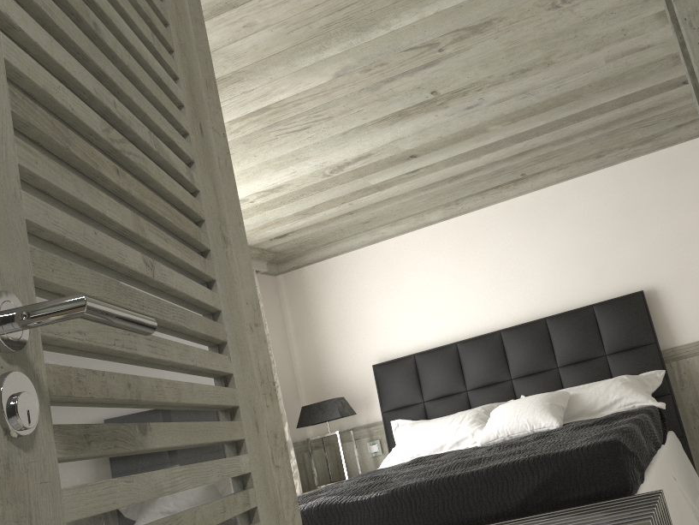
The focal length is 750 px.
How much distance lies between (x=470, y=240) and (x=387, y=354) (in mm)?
1256

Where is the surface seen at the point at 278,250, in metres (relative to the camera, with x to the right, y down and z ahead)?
(-0.61, -0.11, 6.76)

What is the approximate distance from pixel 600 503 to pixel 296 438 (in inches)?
164

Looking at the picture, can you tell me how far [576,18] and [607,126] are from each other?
1804 millimetres

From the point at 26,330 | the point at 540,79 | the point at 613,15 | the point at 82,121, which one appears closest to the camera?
the point at 26,330

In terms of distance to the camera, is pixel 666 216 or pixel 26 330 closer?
pixel 26 330

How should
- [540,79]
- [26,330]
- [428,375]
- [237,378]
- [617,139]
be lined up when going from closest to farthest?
[26,330]
[237,378]
[540,79]
[617,139]
[428,375]

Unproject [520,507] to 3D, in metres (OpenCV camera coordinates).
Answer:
(0.73, 1.04, 3.12)

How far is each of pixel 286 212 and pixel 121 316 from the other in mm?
4940

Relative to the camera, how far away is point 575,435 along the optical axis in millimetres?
3709

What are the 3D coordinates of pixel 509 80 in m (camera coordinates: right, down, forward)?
(0.91, -1.04, 4.21)

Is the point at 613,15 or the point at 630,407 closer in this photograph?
the point at 613,15

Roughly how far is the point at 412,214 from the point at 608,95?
2.24 meters

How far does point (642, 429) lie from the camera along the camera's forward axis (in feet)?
12.3

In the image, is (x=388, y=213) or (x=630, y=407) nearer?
(x=630, y=407)

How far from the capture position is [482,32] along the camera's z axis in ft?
11.9

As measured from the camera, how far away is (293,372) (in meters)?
7.04

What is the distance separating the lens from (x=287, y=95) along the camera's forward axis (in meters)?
3.91

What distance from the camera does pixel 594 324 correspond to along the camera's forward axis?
5.73m

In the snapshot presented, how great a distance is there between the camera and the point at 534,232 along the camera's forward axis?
6.16 m

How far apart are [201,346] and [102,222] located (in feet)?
1.32

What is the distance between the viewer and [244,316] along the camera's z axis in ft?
5.77

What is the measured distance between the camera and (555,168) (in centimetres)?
601
